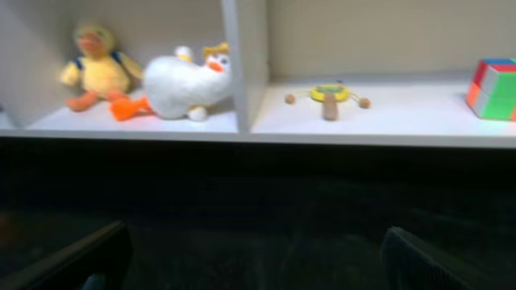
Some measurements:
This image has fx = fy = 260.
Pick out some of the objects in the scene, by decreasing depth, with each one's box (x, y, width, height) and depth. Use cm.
1. yellow plush duck: [60, 25, 82, 87]; 39.8 cm
2. yellow rattle drum: [310, 85, 41, 36]; 33.6 cm
3. white plush duck: [111, 43, 121, 78]; 30.7 cm
4. colorful puzzle cube: [467, 59, 49, 62]; 26.0 cm

